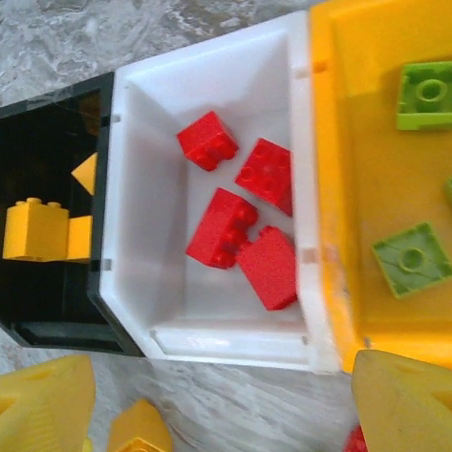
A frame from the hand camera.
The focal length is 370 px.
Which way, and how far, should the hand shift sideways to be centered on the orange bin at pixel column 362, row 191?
right by 8.8 centimeters
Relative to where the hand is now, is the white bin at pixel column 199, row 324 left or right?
left
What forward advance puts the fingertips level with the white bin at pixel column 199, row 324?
11.6 centimeters
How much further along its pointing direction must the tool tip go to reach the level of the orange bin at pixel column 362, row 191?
14.8 centimeters
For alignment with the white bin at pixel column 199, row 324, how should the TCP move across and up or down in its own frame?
left by 1.3 centimeters; down by 8.0 centimeters
